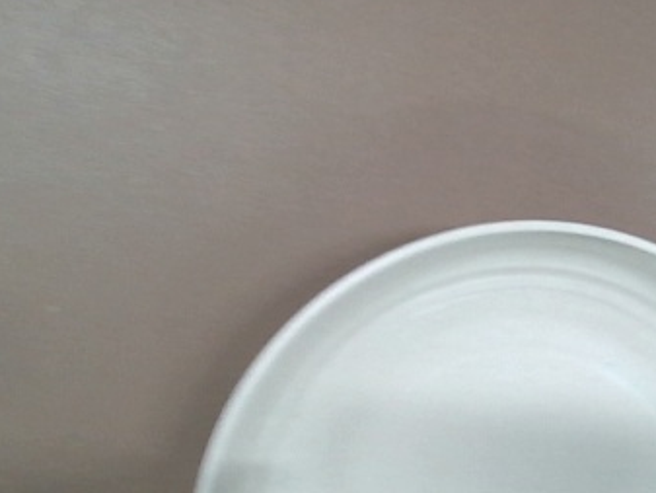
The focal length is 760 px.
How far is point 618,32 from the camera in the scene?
23.8cm

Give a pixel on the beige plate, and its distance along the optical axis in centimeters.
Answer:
(641, 408), 22.8 centimeters

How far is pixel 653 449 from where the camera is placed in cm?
22.8

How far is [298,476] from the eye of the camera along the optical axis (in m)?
0.234

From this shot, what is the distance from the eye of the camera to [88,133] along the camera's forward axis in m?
0.247

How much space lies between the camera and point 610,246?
214mm

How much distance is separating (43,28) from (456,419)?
175 millimetres

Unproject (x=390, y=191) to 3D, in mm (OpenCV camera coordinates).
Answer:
(20, -17, 241)

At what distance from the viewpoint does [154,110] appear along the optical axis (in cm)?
24.6

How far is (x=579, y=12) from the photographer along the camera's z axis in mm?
239

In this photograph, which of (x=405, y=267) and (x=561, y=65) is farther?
(x=561, y=65)

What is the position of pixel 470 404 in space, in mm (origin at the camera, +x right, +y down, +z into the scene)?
(45, 50, 233)

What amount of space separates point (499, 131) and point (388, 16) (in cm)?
5.0

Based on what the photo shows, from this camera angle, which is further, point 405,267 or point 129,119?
point 129,119

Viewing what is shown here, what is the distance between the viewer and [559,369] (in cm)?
23.1

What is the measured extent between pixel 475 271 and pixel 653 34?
0.099m
